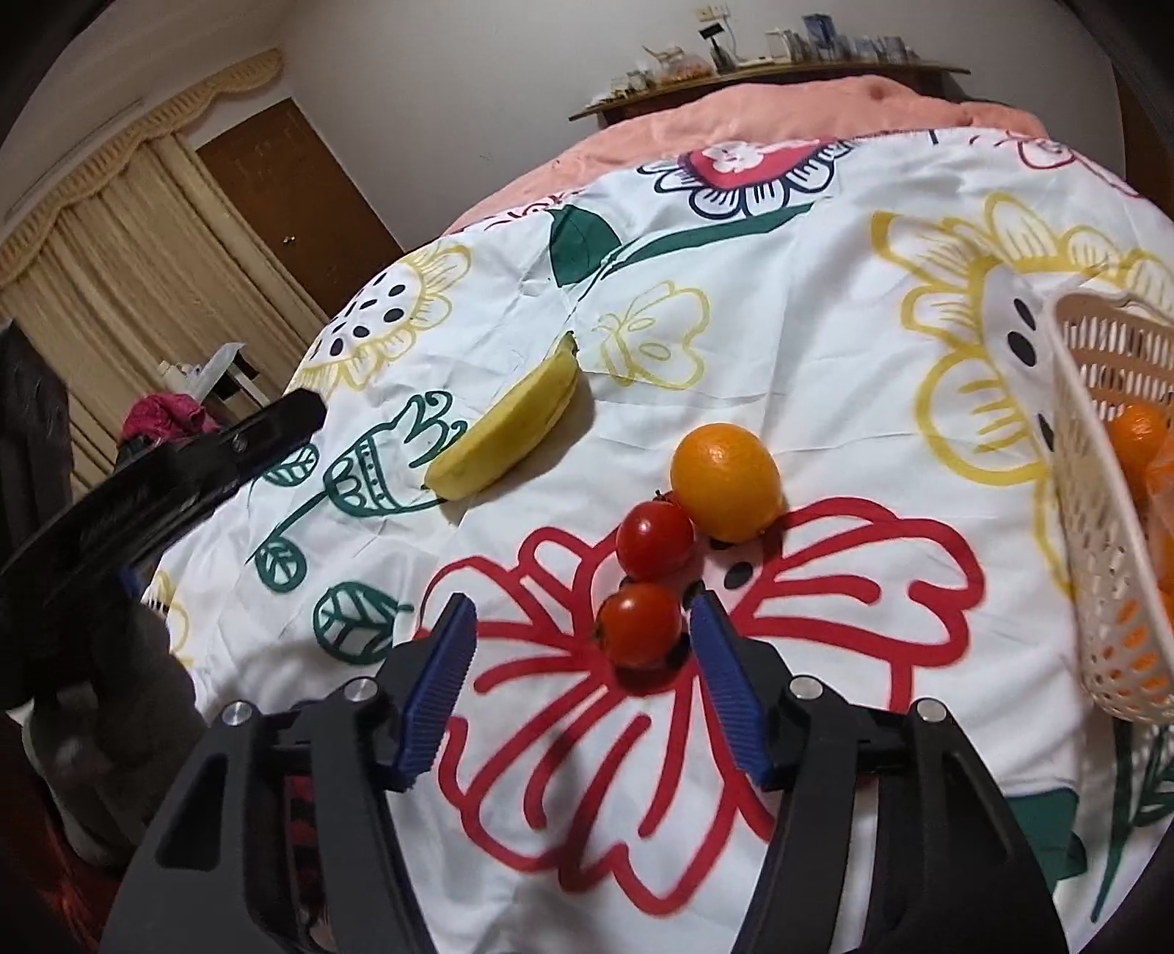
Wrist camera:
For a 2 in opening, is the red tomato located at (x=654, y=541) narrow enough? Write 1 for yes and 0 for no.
1
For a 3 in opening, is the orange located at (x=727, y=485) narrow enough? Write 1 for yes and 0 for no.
1
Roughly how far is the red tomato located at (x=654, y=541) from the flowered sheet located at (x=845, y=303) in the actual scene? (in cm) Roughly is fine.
about 14 cm
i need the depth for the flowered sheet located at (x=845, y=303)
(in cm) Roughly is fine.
about 16 cm
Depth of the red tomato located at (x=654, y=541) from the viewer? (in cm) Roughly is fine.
about 15 cm
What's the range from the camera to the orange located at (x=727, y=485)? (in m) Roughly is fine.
about 0.14 m
